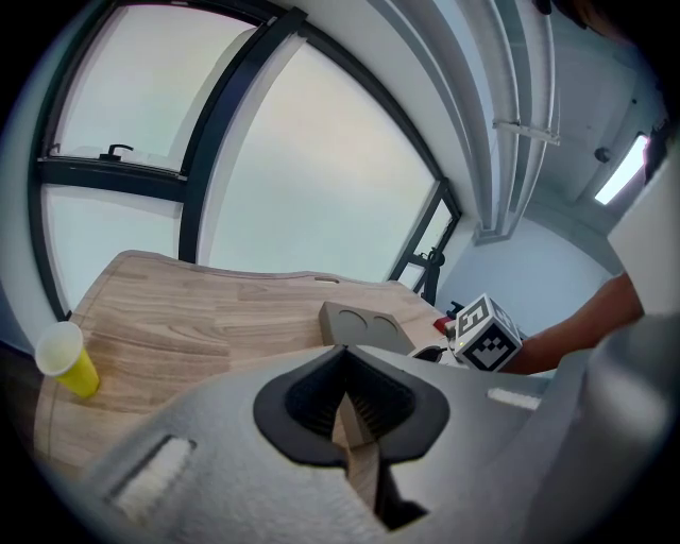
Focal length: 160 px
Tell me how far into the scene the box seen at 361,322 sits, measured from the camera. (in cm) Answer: 40.1 cm
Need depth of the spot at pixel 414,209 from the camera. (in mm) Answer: 1401 mm
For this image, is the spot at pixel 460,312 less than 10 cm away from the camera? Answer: no
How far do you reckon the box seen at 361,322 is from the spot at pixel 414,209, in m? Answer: 1.386 m
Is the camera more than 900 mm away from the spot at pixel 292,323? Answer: no
